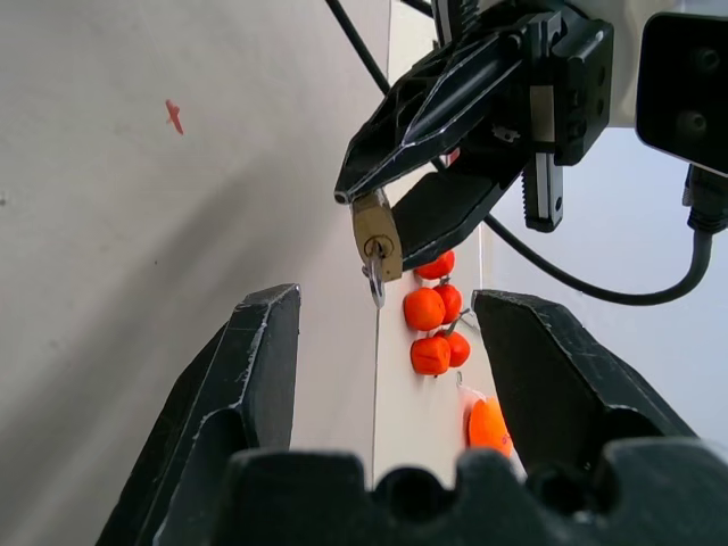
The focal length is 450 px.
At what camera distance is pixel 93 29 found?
0.18 m

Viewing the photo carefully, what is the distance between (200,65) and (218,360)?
0.703ft

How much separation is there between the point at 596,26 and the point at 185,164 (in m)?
0.18

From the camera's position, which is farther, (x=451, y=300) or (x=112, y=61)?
(x=451, y=300)

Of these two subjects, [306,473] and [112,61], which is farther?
[112,61]

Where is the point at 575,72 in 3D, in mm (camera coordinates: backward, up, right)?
(-126, 57, 60)

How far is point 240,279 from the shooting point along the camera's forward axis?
236 mm

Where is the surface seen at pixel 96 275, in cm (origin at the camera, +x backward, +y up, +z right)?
(-16.8, -0.1, -10.1)

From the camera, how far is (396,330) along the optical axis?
401mm

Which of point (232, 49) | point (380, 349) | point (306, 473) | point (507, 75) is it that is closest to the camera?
point (306, 473)

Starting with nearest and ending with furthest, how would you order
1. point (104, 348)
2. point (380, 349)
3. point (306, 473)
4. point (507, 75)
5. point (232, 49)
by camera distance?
point (306, 473)
point (507, 75)
point (104, 348)
point (232, 49)
point (380, 349)

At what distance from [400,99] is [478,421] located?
45.2cm

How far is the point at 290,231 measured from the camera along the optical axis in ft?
0.92

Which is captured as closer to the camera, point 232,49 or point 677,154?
point 677,154

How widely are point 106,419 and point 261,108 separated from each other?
0.631ft

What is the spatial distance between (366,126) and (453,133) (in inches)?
0.90

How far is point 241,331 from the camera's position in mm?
73

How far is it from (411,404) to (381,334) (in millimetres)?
80

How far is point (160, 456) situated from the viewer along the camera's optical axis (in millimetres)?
56

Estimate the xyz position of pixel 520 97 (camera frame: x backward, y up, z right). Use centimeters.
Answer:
(-14.0, 5.5, 4.9)

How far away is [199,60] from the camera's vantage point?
9.13 inches

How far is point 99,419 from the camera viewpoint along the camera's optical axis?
161mm

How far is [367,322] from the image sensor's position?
0.36m
